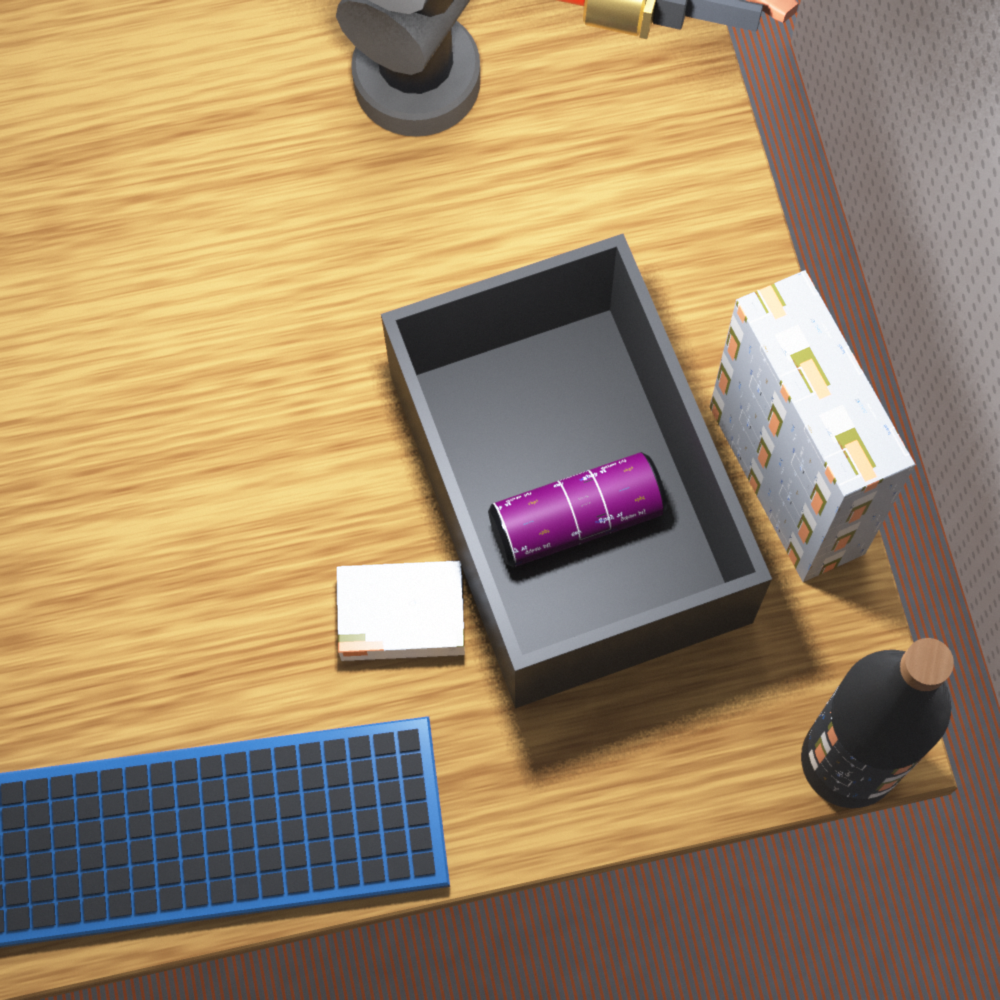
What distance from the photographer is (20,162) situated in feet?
5.426

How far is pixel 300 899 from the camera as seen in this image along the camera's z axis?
1.430 meters

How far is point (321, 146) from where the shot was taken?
5.435 ft

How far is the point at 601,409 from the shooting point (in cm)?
157.0

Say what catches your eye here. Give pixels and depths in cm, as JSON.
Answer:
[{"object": "box", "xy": [400, 611], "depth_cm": 148.9}]

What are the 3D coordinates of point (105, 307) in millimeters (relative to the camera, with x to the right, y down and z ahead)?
(-331, -162, 1608)

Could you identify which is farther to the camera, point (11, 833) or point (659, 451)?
point (659, 451)

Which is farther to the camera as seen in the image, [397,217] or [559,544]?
[397,217]

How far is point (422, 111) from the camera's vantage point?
1.627m

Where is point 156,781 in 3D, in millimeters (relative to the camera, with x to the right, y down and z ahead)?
(-261, 214, 1458)

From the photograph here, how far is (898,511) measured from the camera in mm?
2497

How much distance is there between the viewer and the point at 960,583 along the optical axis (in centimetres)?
246.4

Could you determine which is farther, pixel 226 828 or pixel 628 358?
pixel 628 358

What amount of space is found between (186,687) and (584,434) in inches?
14.89

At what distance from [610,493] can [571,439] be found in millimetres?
89

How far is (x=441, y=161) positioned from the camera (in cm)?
165.1

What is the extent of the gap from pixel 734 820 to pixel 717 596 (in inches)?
7.38

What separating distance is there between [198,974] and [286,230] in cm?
106.7
